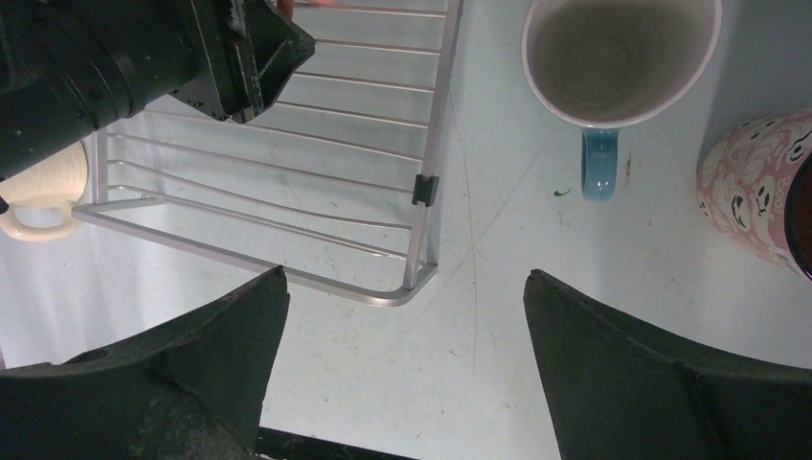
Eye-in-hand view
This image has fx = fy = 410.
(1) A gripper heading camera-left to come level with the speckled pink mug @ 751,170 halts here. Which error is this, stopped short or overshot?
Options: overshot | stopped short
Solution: overshot
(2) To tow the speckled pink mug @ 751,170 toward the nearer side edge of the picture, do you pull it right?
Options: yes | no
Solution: yes
